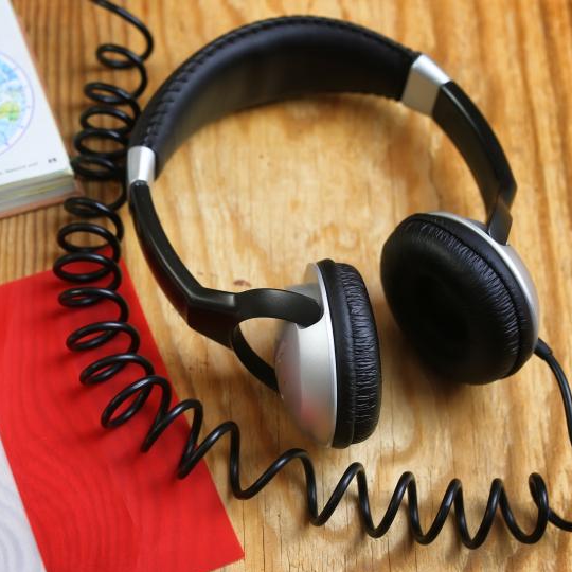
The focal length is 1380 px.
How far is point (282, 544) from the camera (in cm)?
60.9
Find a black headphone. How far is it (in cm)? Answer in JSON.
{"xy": [334, 300], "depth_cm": 57.0}
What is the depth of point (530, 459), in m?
0.624
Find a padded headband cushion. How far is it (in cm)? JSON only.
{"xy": [270, 75], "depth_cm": 66.9}
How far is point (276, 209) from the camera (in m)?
0.678
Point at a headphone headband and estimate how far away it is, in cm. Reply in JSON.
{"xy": [280, 79], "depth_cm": 67.5}
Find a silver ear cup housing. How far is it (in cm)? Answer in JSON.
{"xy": [309, 365], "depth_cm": 56.7}
